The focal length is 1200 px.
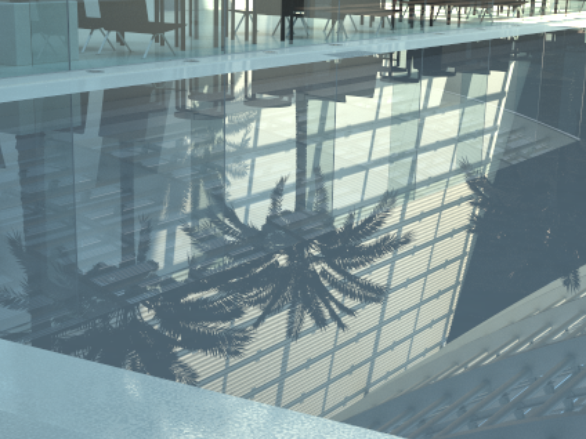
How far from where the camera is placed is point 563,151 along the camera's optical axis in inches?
349

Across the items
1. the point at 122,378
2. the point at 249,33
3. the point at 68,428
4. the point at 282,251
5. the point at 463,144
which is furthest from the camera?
the point at 249,33

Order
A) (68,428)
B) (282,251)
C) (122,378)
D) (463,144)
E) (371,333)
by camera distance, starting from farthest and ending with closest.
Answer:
(463,144), (282,251), (371,333), (122,378), (68,428)

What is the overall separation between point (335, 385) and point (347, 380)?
0.23 ft

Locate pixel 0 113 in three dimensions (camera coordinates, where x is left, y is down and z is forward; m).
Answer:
(2.36, -0.84, 9.94)

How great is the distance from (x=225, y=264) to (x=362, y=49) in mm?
11830

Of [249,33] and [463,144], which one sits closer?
[463,144]

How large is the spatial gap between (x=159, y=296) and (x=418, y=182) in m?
2.94

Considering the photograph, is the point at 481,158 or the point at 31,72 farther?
the point at 31,72

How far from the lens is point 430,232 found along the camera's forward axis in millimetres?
6179

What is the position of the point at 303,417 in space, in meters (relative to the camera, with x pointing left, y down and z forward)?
(-0.03, 0.61, 3.66)

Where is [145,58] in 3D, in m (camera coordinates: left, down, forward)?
(1.65, -1.78, 13.85)

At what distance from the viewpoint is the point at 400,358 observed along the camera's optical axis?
13.9 feet

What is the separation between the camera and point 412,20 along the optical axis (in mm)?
19505

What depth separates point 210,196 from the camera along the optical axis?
6.92 metres

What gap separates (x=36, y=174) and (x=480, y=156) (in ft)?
10.1

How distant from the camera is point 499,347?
14.4 ft

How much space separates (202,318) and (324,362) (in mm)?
667

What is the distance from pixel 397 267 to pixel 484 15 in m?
17.2

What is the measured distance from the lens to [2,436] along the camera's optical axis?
3354 millimetres

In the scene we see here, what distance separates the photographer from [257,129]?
9.51m

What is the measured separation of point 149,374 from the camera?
4.01 m

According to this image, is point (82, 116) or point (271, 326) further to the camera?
point (82, 116)
